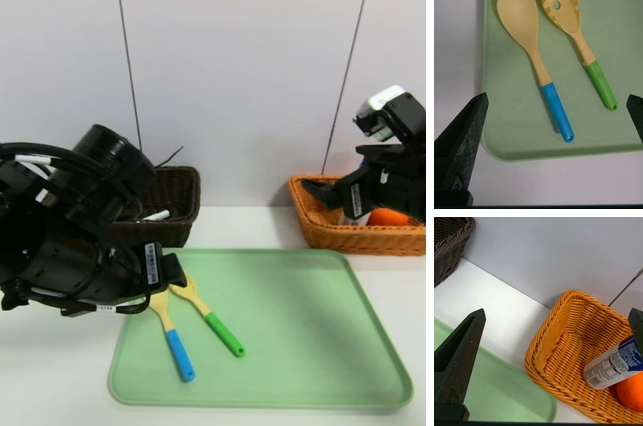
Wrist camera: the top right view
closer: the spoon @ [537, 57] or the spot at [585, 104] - The spoon @ [537, 57]
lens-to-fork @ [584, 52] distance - 21.8cm
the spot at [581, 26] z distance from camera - 22.5cm
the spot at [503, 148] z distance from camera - 22.4cm
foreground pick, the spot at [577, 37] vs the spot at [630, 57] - The spot at [577, 37]
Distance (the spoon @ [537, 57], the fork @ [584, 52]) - 5.6cm
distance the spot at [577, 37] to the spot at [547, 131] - 11.8cm
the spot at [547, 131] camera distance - 23.6cm
